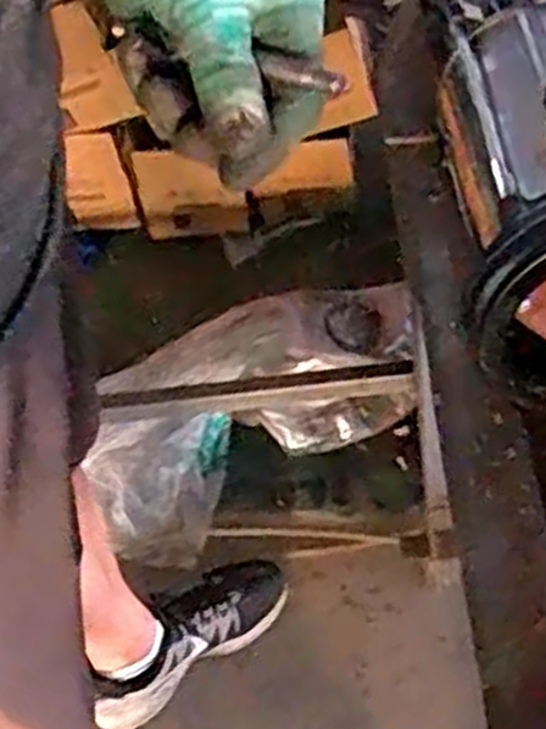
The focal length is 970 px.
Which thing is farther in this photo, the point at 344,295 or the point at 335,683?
the point at 344,295

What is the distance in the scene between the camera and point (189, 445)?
138.7 cm

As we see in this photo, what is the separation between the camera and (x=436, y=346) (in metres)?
0.49

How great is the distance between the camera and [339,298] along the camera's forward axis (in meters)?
1.50

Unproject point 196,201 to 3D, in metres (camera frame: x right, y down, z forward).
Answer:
(-0.120, -0.260, 1.635)

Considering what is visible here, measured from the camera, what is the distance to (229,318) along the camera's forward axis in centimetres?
138.3

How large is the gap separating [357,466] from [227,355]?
24.1 centimetres

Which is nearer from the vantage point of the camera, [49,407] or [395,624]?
[49,407]

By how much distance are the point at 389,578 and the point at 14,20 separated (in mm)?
956

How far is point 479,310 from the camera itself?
40.0 centimetres

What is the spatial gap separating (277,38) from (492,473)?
20.4 centimetres

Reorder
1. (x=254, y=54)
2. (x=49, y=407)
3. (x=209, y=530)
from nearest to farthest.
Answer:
(x=254, y=54)
(x=49, y=407)
(x=209, y=530)

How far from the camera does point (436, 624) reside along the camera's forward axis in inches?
47.44

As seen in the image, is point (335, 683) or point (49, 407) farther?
point (335, 683)

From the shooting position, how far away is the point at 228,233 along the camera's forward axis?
5.620 ft

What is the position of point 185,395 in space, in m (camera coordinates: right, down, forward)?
(-0.116, 0.045, 1.340)

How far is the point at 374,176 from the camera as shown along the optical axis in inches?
64.17

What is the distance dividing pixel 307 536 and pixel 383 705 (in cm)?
26.4

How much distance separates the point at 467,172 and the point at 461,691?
2.780 ft

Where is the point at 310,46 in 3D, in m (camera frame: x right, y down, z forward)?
(0.016, -0.130, 0.419)

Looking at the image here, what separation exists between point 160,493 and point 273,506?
0.16 metres

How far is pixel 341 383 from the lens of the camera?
131.2 centimetres

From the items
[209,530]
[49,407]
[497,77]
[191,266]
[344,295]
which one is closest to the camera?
[497,77]
